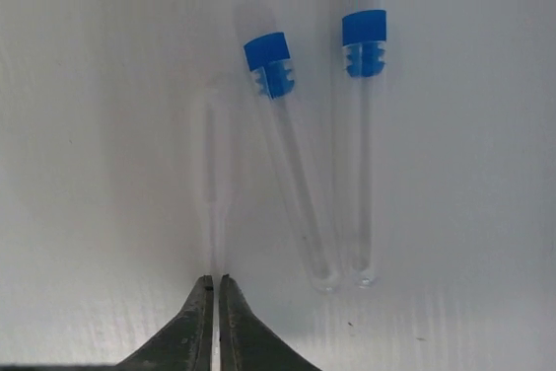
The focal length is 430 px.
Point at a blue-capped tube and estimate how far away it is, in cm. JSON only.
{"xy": [358, 84], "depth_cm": 13.2}
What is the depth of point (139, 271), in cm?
15.1
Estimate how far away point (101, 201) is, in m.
0.146
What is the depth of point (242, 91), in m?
0.135
